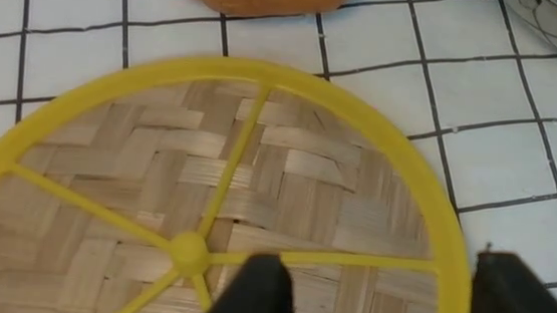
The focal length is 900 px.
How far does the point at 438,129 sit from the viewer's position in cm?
40.8

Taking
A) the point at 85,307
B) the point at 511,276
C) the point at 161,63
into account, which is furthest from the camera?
the point at 161,63

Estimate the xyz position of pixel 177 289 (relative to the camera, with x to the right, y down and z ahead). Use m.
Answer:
(-0.037, 0.048, 0.342)

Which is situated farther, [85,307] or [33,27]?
[33,27]

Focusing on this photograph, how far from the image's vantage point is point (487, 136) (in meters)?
0.406

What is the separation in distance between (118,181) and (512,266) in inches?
10.96

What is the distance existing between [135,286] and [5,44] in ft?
0.518

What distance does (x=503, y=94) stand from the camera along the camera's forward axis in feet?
1.367

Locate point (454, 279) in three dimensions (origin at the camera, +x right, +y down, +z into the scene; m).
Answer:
(0.070, 0.049, 0.359)

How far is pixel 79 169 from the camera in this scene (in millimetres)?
380

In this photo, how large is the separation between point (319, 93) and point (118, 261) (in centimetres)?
11.5

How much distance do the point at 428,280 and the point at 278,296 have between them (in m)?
0.264

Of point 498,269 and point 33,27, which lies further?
point 33,27

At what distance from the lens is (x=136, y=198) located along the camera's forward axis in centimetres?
36.7

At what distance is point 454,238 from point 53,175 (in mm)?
165

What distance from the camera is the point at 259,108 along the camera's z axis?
395mm

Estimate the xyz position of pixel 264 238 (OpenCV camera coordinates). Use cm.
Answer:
(-0.5, 3.1, 35.3)

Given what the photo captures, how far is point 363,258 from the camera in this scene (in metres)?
0.356

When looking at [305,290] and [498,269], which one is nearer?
[498,269]

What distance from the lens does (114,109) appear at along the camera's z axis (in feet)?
1.310

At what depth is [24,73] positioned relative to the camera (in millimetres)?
432

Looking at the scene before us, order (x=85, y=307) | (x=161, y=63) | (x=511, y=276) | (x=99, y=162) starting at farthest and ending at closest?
1. (x=161, y=63)
2. (x=99, y=162)
3. (x=85, y=307)
4. (x=511, y=276)
